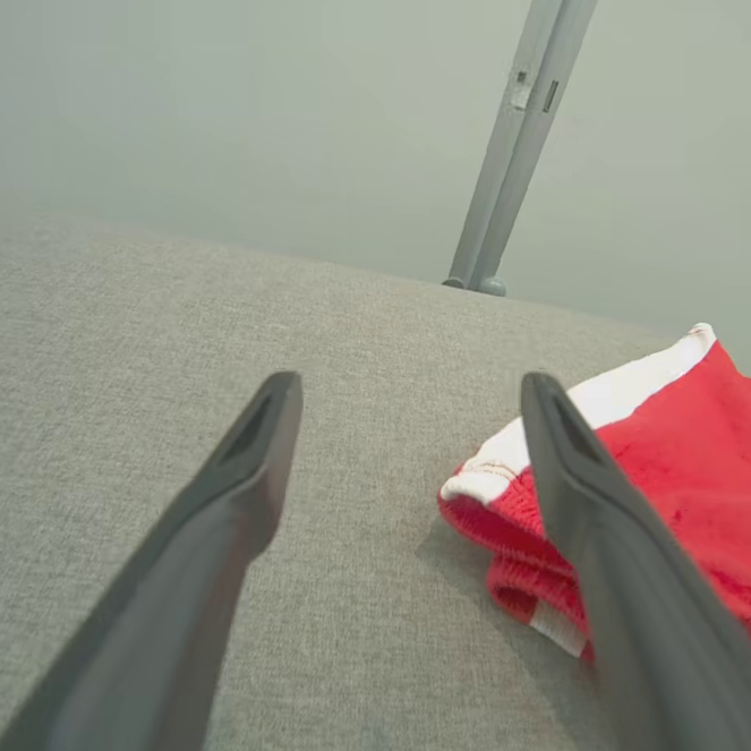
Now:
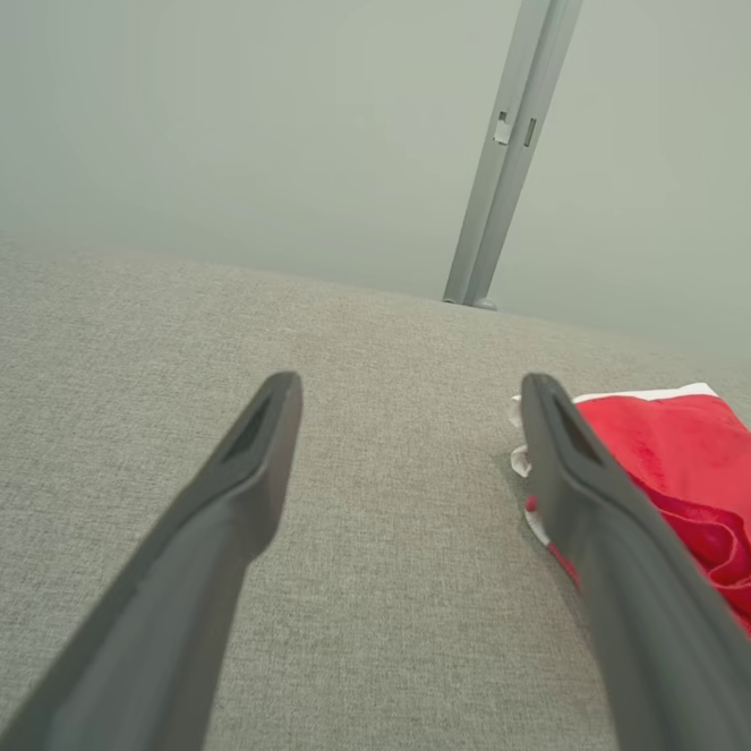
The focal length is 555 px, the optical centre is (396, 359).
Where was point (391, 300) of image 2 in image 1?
[398, 288]
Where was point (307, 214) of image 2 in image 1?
[302, 182]
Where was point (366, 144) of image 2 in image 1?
[369, 105]
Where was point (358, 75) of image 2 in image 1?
[362, 25]
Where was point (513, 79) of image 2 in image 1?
[535, 36]
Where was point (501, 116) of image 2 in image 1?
[519, 77]
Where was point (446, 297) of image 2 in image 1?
[452, 276]
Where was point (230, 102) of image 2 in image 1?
[217, 53]
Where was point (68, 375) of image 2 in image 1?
[10, 388]
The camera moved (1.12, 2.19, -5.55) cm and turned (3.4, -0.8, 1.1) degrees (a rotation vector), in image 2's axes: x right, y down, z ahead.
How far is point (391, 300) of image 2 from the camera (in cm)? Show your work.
In image 1: (398, 288)
Lens distortion: small
Corrected for the turn = (398, 288) rotated by (-3.4, 0.8, -1.1) degrees = (405, 321)
Disparity in y = 321 - 300 = 21 px
Pixels from centre = 321 - 359 = -38 px
Depth = (focal length · move down - pixels from centre · move ahead) / disparity = (555 · 2.19 - (-38) · (-5.55)) / 21 = (1215.45 - 210.9) / 21 = 1004.55 / 21 = 47.8 cm
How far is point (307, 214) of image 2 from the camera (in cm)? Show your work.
In image 1: (302, 182)
Lens distortion: small
Corrected for the turn = (302, 182) rotated by (-3.4, 0.8, -1.1) degrees = (308, 220)
Disparity in y = 220 - 214 = 6 px, too small to triangulate
Estimated depth ≈ 75.5 cm
